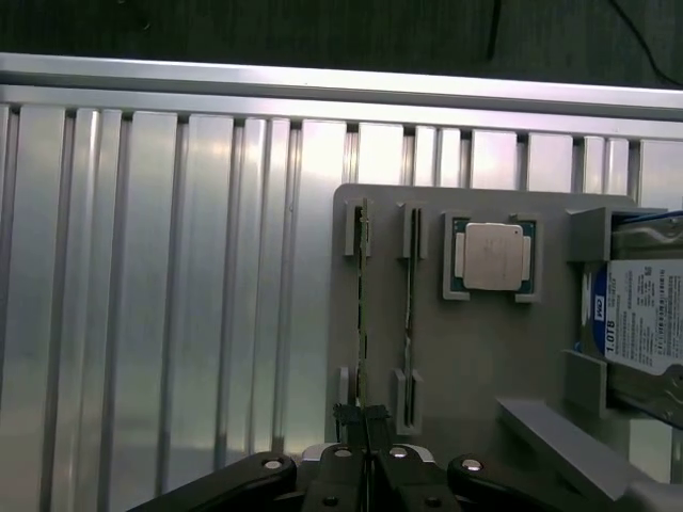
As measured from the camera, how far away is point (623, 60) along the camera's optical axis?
1170 millimetres

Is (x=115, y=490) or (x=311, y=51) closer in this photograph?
(x=115, y=490)

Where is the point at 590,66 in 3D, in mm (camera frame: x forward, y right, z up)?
(1165, 702, 546)

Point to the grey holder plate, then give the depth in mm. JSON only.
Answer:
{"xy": [471, 363], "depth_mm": 283}

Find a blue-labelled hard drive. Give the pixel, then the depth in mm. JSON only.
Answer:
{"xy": [639, 319], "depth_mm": 225}

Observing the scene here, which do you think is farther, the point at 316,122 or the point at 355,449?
the point at 316,122

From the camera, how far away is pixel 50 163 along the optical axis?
291 millimetres

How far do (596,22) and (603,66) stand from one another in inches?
5.02

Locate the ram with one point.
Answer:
(361,310)

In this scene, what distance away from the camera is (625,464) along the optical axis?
0.189 m

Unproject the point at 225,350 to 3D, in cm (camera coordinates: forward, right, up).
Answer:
(28.9, -7.9, -6.2)

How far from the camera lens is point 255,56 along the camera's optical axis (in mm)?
1134

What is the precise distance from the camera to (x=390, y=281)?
0.284 meters

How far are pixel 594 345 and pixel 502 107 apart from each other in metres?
0.174

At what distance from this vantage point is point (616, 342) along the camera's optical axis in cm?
24.2

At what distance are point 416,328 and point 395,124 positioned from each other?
0.143 metres

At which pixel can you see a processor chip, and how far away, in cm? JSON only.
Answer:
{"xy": [492, 256], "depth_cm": 27.2}

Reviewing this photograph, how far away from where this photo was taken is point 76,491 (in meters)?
0.288

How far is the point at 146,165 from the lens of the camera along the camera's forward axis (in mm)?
291

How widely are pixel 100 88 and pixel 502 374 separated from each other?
34.5cm
